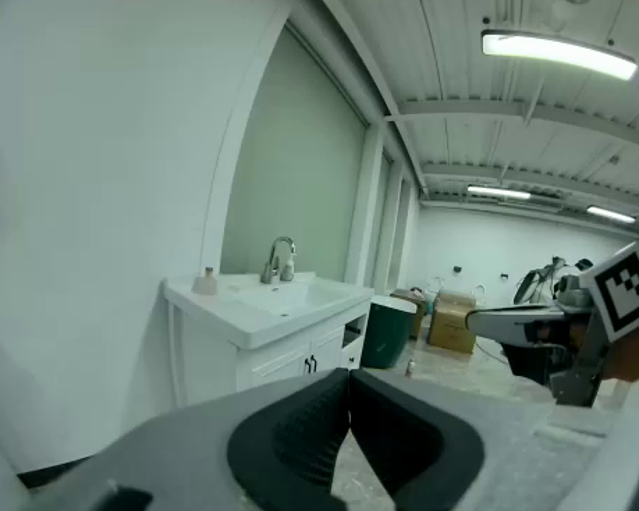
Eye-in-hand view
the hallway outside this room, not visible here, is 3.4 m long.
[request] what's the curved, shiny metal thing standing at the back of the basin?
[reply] a faucet
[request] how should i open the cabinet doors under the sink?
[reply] pull gently on the dark handles
[request] Is the separation between the spot at (203,305) and the camera under 10 inches? Reply YES or NO.
[reply] NO.
[request] Depth-wise, how much farther is the bottle at (206,281) than the spot at (262,337) in inches?
[reply] 10.9
[request] Depth-wise, the spot at (256,198) or the spot at (174,177): which comes first?
[reply] spot at (174,177)
[request] whats closer to the camera the spot at (352,156) or the spot at (210,304)
[reply] spot at (210,304)
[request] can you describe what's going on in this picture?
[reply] it's a bright white room with a sink on a white cabinet against the left wall, and a green bin and cardboard boxes beyond it. a dark gripper pokes in at the bottom, and there's some robotic-looking equipment with a black and white marker on the right. long lights hang from the ceiling.
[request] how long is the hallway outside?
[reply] the hallway outside is 3.4 m long.
